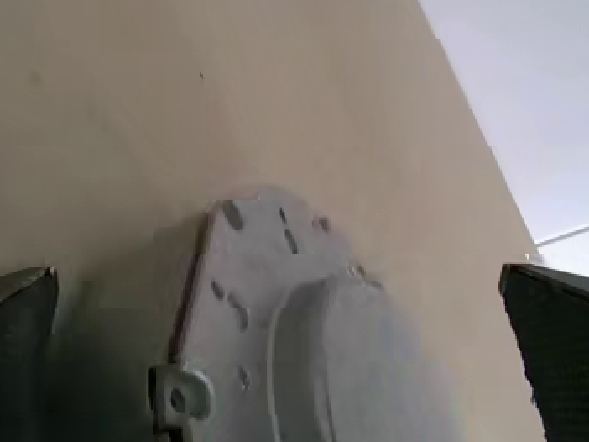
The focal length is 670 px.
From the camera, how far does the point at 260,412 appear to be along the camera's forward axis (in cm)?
8.9

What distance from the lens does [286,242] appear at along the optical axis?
120 millimetres

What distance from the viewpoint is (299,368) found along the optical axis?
0.10 metres

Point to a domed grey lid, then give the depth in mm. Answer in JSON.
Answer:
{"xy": [375, 412], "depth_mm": 106}

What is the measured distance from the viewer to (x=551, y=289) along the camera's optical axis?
0.09 metres

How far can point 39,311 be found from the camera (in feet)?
0.30

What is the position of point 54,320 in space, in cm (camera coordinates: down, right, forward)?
(1.6, -3.8, 9.9)

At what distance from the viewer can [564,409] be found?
0.296 feet

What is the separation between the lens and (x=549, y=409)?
0.309 feet

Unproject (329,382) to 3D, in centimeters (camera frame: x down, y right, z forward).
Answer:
(2.4, 0.5, 9.8)

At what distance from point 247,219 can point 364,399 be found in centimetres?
3.6

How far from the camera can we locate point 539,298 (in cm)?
9.7

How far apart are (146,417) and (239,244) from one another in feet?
0.10

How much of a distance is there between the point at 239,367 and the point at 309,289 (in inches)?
1.02
